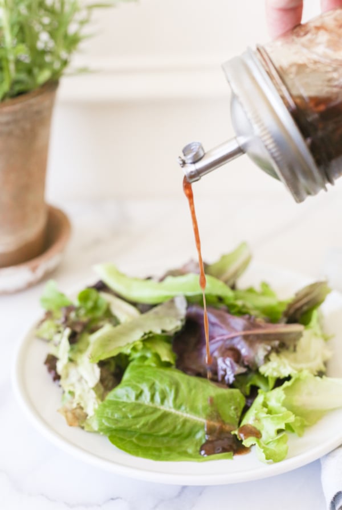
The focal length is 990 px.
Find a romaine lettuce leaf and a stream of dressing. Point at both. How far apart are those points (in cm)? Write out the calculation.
Romaine lettuce leaf: pixel (166, 413), depth ≈ 59.3 cm
Stream of dressing: pixel (202, 266), depth ≈ 60.0 cm
Difference across the image ≈ 9.1 cm
Depth difference = 60.0 - 59.3 = 0.7 cm
Straight-line distance = √(difference across the image² + depth difference²) = √(9.1² + 0.7²) = 9.1 cm
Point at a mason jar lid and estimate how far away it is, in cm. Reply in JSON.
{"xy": [270, 128], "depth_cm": 50.4}
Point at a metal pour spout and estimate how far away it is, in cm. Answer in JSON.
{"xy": [207, 159], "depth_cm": 53.6}
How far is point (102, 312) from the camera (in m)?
0.693
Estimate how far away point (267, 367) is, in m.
0.610
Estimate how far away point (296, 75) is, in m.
0.508
